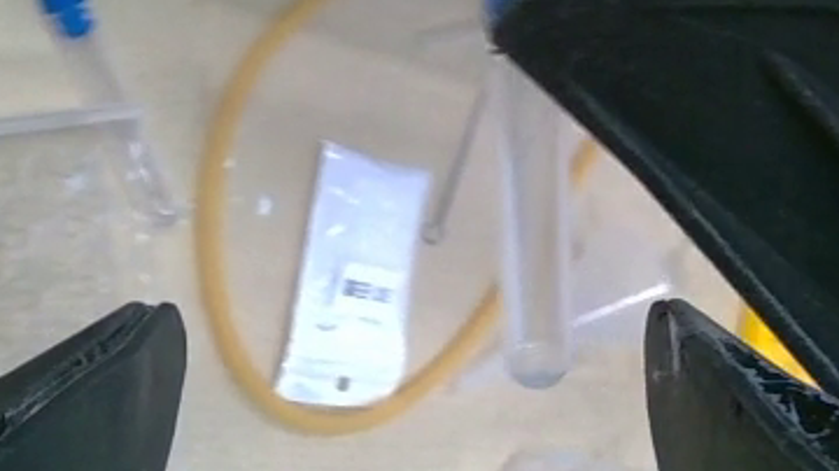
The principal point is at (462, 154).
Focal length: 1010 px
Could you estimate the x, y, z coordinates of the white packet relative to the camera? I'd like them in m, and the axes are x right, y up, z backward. (-0.041, -0.046, -0.388)
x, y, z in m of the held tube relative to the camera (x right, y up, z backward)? (0.011, -0.002, -0.177)
